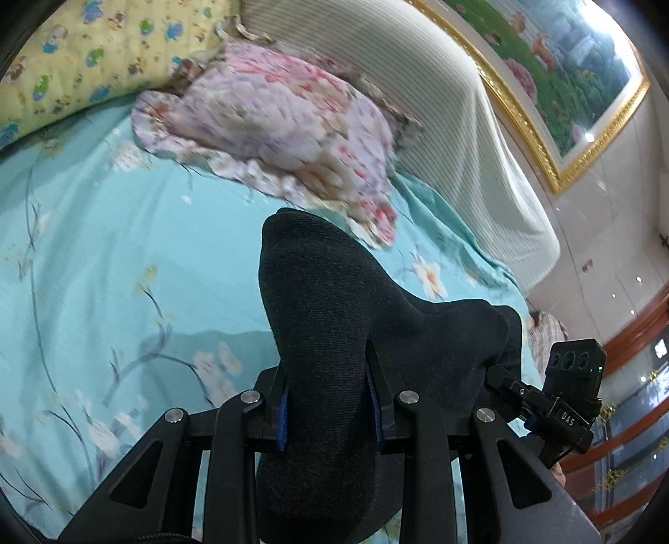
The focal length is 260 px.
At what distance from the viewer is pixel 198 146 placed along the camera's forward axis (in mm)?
275

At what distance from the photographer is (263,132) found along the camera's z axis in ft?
0.993

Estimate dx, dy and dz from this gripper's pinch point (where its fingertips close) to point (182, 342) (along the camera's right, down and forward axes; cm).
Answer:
(-11.5, 1.3, 4.5)

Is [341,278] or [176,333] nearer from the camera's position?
[341,278]

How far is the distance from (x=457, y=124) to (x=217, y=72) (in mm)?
464

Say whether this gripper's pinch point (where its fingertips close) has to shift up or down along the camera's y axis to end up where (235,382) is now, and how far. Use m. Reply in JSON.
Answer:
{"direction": "down", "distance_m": 0.045}

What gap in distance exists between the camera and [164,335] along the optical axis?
0.553 ft

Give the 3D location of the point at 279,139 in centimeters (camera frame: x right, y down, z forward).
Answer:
(-6.7, -19.5, 31.4)

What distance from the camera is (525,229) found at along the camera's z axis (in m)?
0.661

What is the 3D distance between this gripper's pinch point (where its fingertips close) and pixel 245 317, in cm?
11.9

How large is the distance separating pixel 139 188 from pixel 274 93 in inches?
9.16

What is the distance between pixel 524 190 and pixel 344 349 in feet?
2.729

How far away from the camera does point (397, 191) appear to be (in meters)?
0.512

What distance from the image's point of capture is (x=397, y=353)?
5.37 inches

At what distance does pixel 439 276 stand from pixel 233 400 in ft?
1.676

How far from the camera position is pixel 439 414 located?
0.070 metres

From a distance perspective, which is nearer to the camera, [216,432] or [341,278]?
[216,432]

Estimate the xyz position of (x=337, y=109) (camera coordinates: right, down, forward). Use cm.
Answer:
(1.4, -27.1, 34.3)

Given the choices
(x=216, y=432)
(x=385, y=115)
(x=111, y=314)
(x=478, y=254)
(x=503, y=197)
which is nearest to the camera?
(x=216, y=432)

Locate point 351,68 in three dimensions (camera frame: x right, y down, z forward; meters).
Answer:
(0.041, -0.383, 0.344)

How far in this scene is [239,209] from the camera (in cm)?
28.4

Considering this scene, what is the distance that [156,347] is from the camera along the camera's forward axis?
159 mm

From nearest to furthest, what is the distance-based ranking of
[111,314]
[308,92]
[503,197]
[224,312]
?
[111,314], [224,312], [308,92], [503,197]

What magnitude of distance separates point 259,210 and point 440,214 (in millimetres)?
470

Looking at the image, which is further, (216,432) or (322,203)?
(322,203)

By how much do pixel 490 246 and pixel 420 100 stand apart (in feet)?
1.614

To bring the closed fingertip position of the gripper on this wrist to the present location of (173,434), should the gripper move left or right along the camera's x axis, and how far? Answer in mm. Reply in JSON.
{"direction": "left", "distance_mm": 45}
